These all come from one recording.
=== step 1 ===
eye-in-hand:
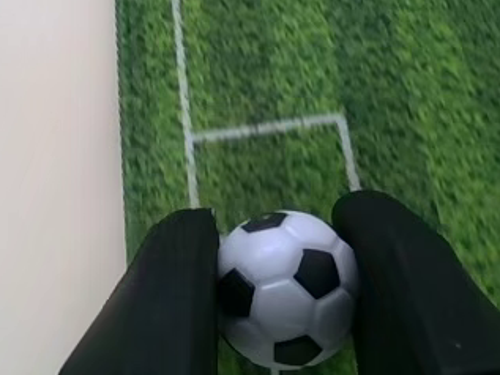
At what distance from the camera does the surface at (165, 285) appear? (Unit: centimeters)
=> That's 7.5 cm.
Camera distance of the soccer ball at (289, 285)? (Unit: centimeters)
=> The camera is 8.1 cm from the soccer ball at (289, 285).
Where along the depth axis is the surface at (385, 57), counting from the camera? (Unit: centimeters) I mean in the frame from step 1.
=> Estimated at 12.5 cm.
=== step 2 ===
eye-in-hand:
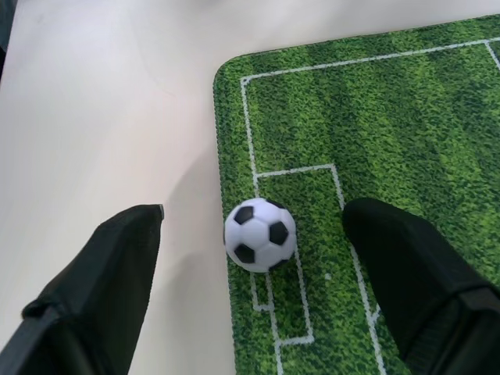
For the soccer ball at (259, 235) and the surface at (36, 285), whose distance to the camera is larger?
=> The surface at (36, 285) is further.
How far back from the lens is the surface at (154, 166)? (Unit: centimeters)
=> That's 13.1 cm.
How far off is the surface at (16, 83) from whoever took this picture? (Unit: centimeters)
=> About 15.8 cm.
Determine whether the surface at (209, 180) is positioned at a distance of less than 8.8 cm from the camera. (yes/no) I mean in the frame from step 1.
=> No.
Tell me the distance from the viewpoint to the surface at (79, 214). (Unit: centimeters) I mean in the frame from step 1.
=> Around 12.3 cm.
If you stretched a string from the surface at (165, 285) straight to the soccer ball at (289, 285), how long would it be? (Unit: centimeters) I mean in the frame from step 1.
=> Approximately 1.6 cm.
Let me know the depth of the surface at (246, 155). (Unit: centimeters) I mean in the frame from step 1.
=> Estimated at 12.2 cm.
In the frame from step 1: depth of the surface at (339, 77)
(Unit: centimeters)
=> 12.5 cm or so.
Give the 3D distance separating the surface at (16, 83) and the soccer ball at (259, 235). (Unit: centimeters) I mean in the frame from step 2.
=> They're about 15.5 cm apart.
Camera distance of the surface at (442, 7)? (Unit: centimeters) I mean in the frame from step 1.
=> Around 12.8 cm.
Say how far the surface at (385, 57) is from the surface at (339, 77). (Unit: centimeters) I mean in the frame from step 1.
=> Straight line: 1.0 cm.
